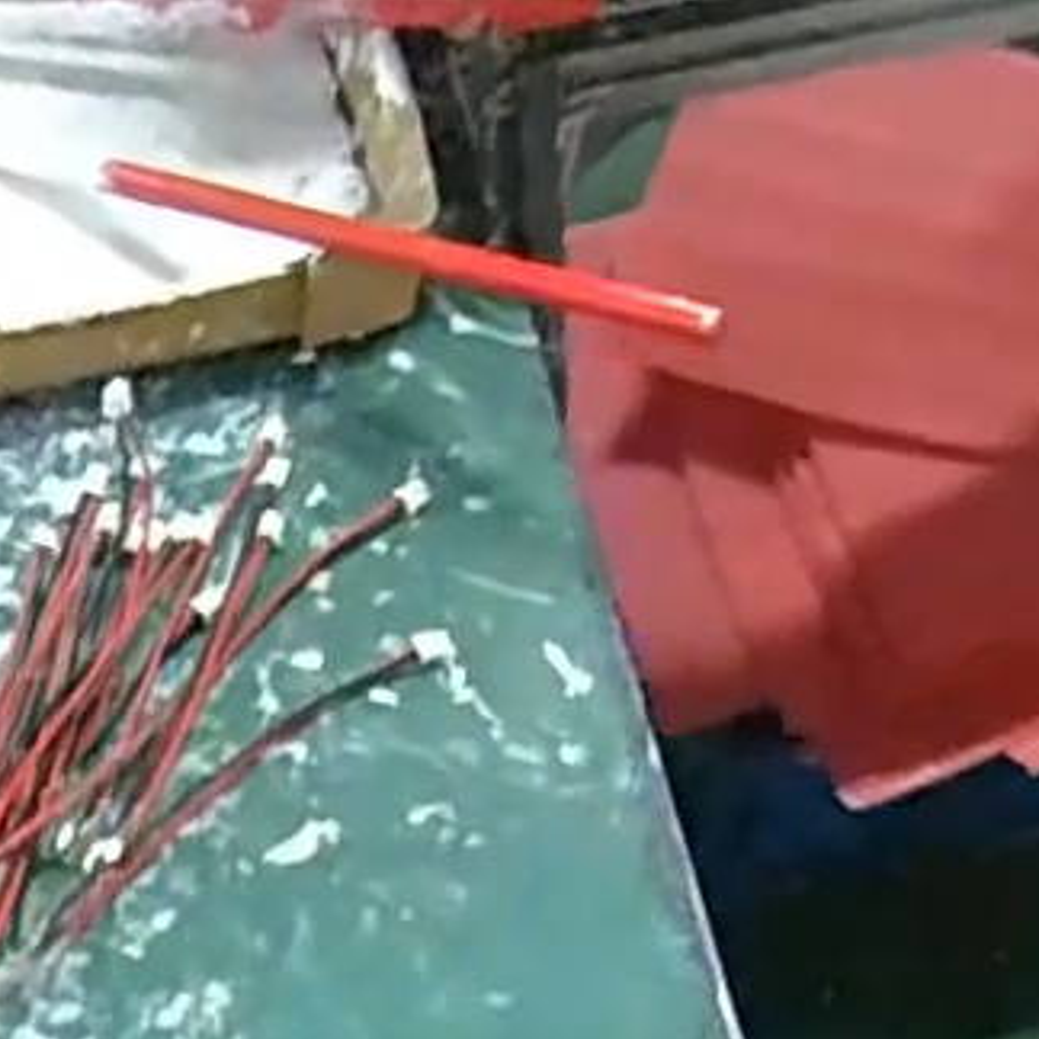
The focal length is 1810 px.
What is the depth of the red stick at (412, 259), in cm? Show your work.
Edges: (99, 174), (720, 329)
Real size ≈ 17.0 cm
Apparent size = √((720 - 99)² + (329 - 174)²) = 640 px
Distance = focal length × real size / apparent size = 1810 × 17.0 / 640 = 48.1 cm
